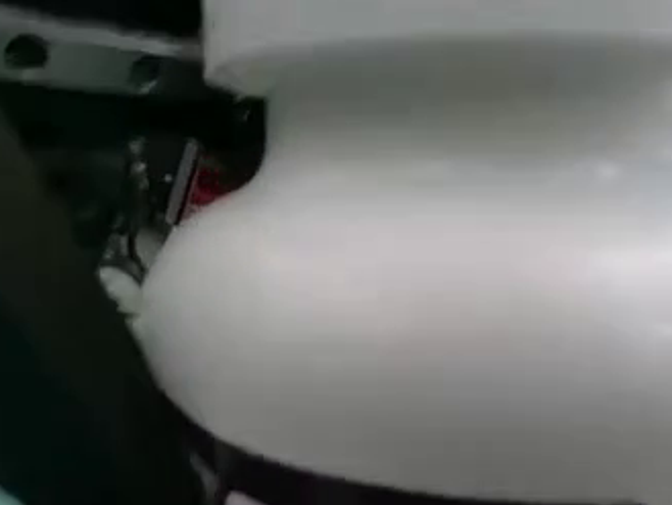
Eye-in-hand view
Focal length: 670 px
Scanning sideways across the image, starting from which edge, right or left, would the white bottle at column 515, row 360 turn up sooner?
Right

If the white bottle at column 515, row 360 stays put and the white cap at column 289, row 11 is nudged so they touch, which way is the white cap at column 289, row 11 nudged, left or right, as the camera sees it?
Right

